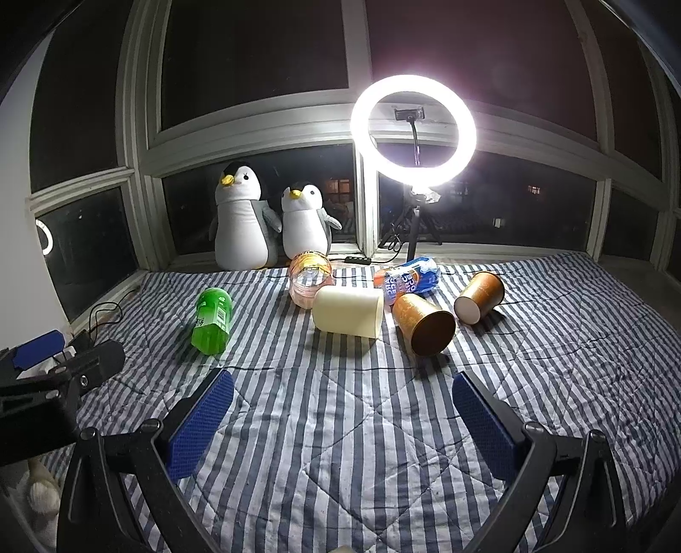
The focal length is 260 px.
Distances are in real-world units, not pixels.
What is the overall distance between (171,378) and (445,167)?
0.65 m

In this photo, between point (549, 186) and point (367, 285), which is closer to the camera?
point (367, 285)

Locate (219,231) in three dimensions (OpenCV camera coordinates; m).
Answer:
(-0.325, -0.168, 0.631)

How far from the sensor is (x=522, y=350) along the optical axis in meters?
0.33

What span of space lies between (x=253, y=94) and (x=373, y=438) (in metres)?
0.80

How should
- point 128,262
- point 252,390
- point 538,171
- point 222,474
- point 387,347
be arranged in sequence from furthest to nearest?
point 128,262 → point 538,171 → point 387,347 → point 252,390 → point 222,474

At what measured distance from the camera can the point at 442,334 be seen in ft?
1.17

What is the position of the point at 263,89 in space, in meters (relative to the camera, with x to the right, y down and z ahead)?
(-0.211, -0.553, 0.522)

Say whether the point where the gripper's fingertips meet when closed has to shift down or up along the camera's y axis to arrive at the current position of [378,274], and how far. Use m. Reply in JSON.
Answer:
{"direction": "up", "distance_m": 0.073}

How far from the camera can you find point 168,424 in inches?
2.55

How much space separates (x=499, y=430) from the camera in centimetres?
6.5

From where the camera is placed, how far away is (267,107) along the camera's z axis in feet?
1.75

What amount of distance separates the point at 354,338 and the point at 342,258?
0.35 metres

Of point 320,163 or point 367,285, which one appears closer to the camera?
point 367,285

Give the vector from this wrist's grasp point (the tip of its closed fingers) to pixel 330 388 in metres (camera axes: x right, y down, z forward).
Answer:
(-0.015, 0.082, 0.185)

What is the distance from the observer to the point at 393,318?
43.7cm

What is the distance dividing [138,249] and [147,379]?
2.047ft

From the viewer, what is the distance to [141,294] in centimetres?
57.3

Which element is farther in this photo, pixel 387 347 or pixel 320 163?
pixel 320 163

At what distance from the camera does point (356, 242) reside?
2.521 feet

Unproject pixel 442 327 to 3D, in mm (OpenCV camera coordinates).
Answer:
(144, 48, 355)

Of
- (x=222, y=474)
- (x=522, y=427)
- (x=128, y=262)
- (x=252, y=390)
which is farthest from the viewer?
(x=128, y=262)

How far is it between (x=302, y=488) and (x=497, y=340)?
349mm

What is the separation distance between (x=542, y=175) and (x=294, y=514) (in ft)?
3.25

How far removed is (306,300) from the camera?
0.47 m

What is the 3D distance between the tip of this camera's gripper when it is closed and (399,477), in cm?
16.7

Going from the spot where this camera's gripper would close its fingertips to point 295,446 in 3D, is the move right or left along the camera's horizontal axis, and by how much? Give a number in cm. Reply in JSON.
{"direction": "left", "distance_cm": 5.0}
